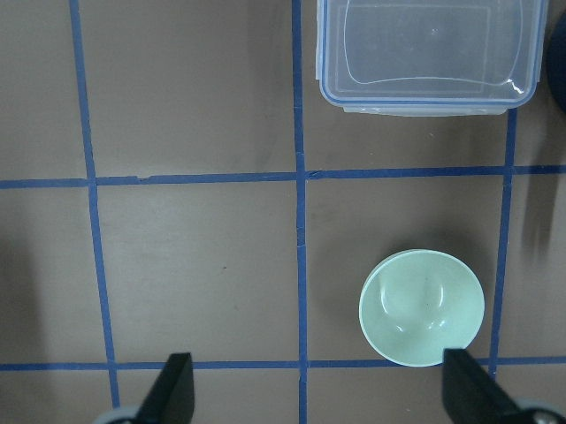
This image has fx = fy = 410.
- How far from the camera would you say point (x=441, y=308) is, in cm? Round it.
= 49
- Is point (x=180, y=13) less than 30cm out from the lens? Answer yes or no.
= No.
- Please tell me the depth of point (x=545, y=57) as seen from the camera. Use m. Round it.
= 0.44
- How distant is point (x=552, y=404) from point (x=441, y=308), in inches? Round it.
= 8
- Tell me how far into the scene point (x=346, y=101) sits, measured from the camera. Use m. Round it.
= 0.39
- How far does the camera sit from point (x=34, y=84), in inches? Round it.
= 18
